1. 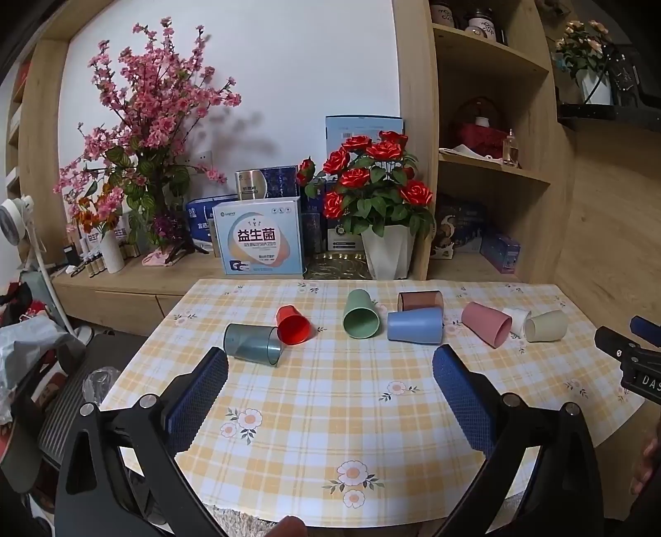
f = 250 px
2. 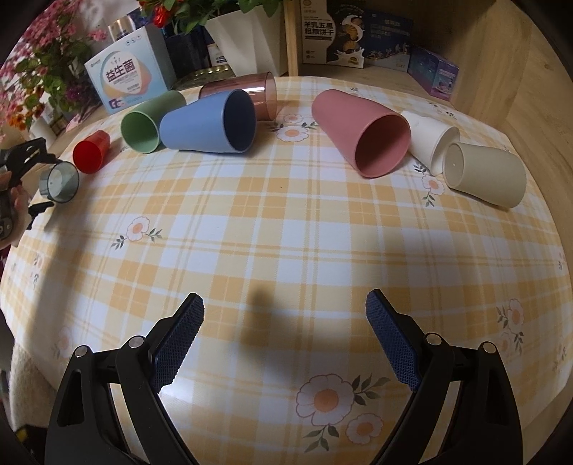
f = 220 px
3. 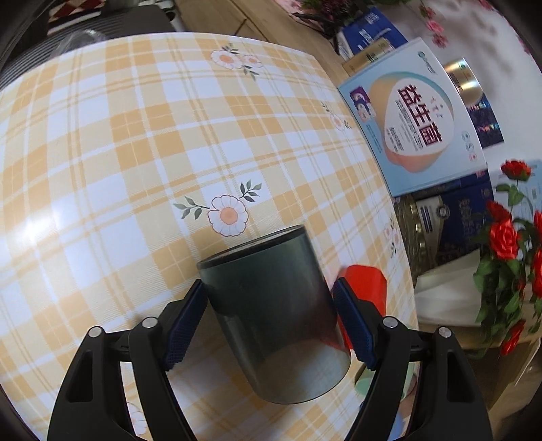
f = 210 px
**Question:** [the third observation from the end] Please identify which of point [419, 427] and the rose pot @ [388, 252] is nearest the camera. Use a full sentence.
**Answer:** For point [419, 427] versus the rose pot @ [388, 252], closer to the camera is point [419, 427].

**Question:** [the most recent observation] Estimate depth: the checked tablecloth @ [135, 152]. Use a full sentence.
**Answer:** The camera sees the checked tablecloth @ [135, 152] at a depth of 4.5 in.

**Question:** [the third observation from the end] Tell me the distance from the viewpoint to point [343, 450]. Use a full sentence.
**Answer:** Point [343, 450] appears at a camera distance of 11.2 in.

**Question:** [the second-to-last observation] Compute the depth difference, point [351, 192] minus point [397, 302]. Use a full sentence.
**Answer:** Point [351, 192] is farther from the camera than point [397, 302] by 2.1 in.

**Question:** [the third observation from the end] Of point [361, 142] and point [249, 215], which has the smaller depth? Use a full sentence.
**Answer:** Weighing point [361, 142] against point [249, 215] for camera distance, the nearer is point [361, 142].

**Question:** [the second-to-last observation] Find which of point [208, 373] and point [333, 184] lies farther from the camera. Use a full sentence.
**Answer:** Checking point [208, 373] against point [333, 184], the farther from the camera turns out to be point [333, 184].

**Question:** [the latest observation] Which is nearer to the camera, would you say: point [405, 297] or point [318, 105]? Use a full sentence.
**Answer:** Looking at point [405, 297] and point [318, 105], what sits nearer the lens is point [318, 105].

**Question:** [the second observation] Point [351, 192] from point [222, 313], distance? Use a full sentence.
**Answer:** Going straight from point [351, 192] to point [222, 313] covers 6.0 in.

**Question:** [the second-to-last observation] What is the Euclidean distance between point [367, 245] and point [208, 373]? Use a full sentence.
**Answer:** Between point [367, 245] and point [208, 373], the distance is 6.1 in.

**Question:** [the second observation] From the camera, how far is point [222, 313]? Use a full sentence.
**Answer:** Measured from the camera, point [222, 313] is 5.9 in away.

